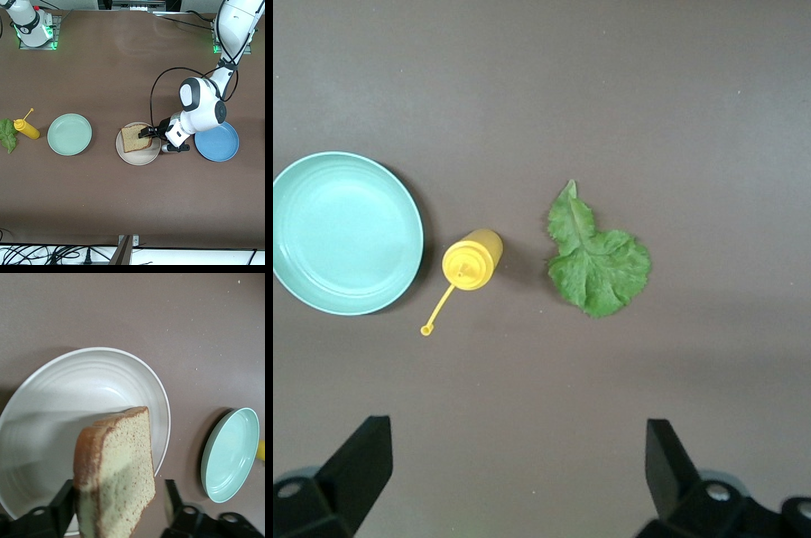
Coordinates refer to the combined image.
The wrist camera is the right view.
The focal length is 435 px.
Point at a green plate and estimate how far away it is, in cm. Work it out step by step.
Position in the image: (342, 234)
Edge pixels: (342, 152), (342, 315)
Size in the image = 315 - 152 = 163 px
Actual size ≈ 19.9 cm
Distance = focal length * actual size / size in the image = 435 * 19.9 / 163 = 53.1 cm
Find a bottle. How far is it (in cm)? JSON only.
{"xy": [472, 261], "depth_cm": 39.7}
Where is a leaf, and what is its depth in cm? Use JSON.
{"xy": [596, 255], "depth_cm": 53.5}
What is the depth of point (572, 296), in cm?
53.0
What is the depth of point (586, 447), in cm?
60.0
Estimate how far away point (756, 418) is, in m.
0.586
